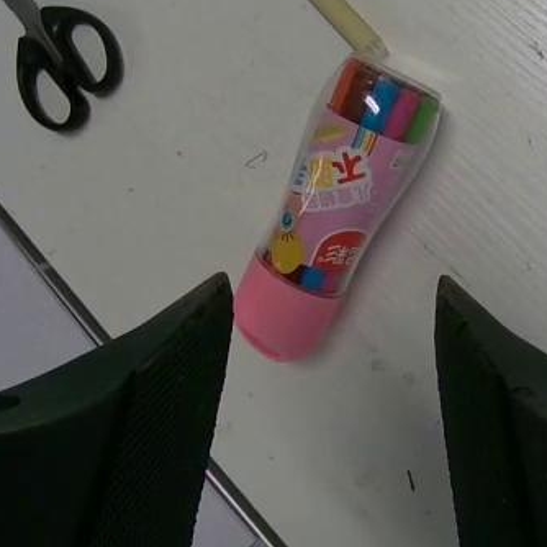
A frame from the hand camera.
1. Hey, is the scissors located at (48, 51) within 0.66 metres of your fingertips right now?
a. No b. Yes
b. Yes
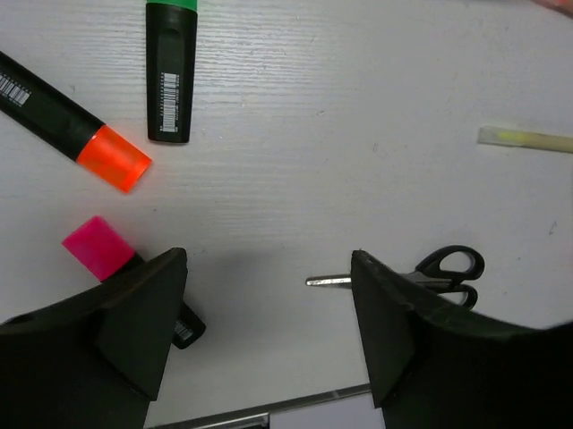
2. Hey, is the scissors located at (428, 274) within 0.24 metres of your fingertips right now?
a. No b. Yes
b. Yes
